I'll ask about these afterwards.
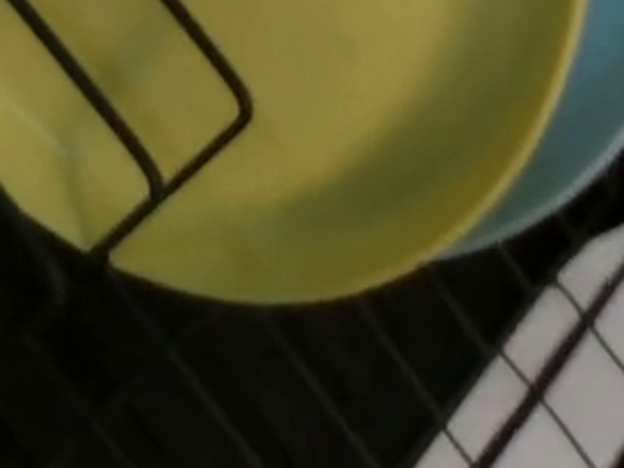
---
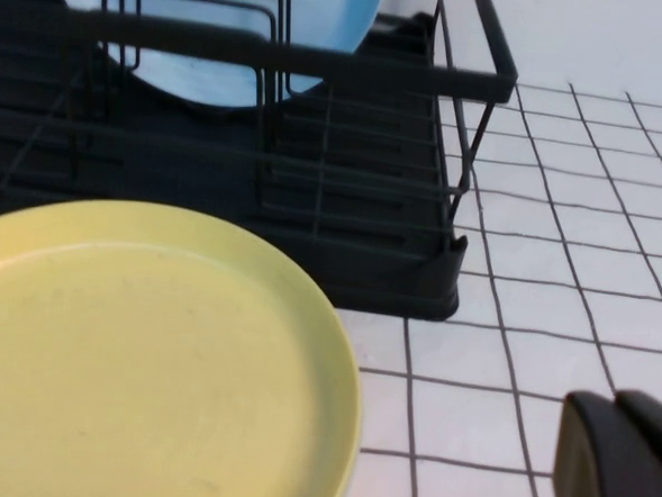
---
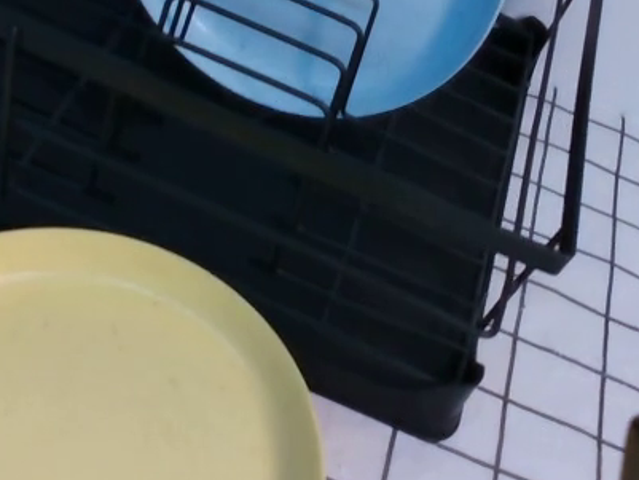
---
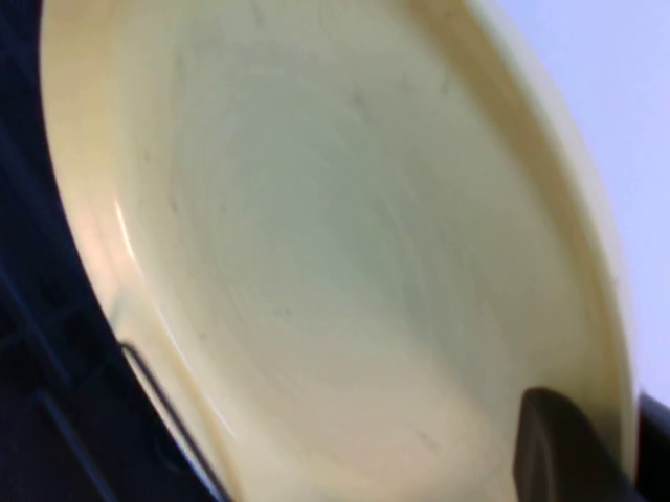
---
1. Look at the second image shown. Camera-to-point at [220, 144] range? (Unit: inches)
16.6 inches
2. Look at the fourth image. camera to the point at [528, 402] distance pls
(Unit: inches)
4.4 inches
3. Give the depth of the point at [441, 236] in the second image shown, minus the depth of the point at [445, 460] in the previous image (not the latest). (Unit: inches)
-2.9 inches
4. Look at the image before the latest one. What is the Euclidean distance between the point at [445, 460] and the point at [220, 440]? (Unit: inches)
4.5 inches
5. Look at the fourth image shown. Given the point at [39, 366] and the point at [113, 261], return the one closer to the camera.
the point at [113, 261]
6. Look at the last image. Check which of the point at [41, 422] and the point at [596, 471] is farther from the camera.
the point at [41, 422]
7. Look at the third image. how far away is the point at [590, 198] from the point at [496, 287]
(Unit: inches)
4.9 inches
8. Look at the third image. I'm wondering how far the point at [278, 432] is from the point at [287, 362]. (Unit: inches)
1.1 inches
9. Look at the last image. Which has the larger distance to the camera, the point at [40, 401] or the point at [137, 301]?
the point at [40, 401]
